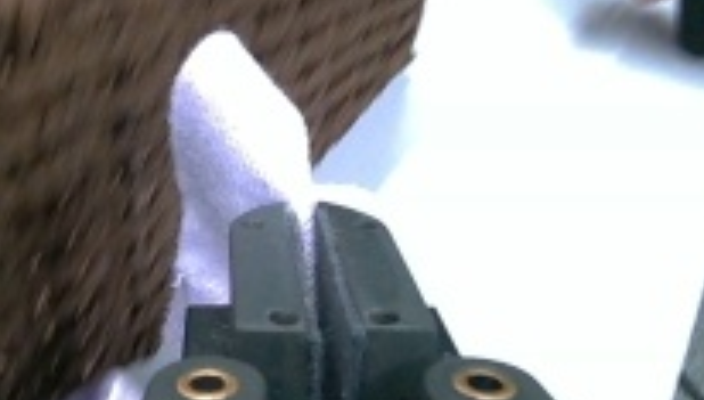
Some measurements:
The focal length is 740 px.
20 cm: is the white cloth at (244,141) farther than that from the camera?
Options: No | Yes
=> No
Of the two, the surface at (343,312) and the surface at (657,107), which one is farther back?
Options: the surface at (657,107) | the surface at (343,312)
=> the surface at (657,107)
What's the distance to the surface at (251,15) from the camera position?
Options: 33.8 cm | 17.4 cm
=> 17.4 cm
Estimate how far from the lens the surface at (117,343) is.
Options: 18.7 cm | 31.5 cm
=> 18.7 cm
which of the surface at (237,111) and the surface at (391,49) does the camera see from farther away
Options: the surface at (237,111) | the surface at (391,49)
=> the surface at (391,49)
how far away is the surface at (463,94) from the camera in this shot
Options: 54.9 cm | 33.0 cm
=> 33.0 cm
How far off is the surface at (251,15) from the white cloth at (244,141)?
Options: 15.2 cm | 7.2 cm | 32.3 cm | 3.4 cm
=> 7.2 cm
